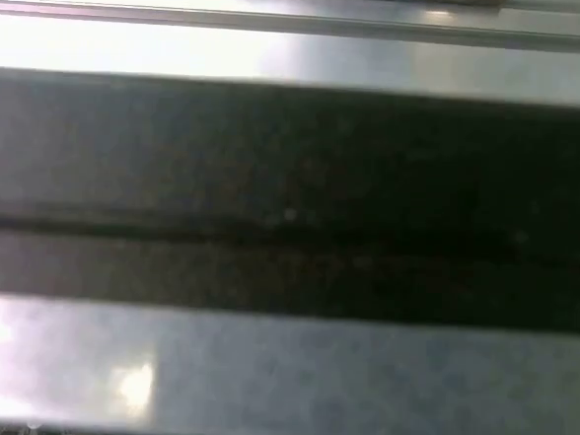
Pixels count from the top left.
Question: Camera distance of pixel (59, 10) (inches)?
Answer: Approx. 8.1 in.

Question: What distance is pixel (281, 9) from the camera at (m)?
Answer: Approx. 0.206 m.

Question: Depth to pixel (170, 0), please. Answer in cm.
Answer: Approx. 20.5 cm.

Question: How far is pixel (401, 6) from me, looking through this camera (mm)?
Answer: Approx. 208 mm.

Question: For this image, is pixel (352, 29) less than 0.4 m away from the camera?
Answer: Yes.

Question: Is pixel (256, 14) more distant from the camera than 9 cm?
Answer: Yes.

